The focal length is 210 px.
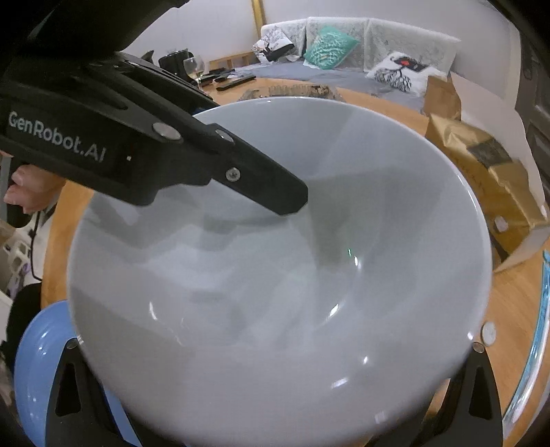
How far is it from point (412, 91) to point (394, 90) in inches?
3.86

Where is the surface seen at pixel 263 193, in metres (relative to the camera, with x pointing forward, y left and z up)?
(0.087, 0.005, 0.017)

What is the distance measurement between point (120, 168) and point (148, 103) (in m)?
0.027

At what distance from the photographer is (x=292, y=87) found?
0.925 feet

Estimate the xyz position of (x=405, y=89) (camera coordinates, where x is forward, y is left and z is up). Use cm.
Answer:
(74.5, -67.1, 74.4)

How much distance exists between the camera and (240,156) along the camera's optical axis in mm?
70

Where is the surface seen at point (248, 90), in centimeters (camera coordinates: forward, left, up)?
(28.8, 4.3, 23.5)

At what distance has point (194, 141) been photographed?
0.058m

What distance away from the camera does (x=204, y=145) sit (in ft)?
0.199

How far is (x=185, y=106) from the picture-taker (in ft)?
0.333

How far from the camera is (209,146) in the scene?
62 mm

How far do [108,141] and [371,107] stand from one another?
38.9cm

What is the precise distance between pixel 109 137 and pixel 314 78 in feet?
3.926

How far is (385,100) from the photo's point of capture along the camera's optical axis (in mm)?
325

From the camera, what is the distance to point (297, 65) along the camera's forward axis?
1206mm

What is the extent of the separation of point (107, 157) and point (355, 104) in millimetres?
391

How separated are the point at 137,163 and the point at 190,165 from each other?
0.019 metres

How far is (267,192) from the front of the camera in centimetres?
8.8
